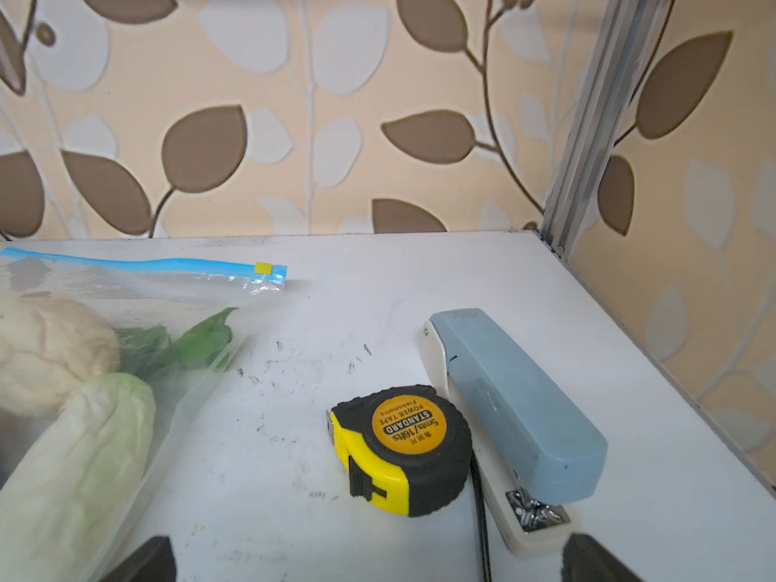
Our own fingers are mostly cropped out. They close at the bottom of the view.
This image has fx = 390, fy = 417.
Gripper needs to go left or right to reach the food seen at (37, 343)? Left
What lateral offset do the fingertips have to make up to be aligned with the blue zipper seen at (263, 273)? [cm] Left by 8.5 cm
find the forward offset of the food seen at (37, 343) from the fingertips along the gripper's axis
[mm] 142 mm
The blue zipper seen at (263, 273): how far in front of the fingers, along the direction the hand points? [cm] 25.8 cm
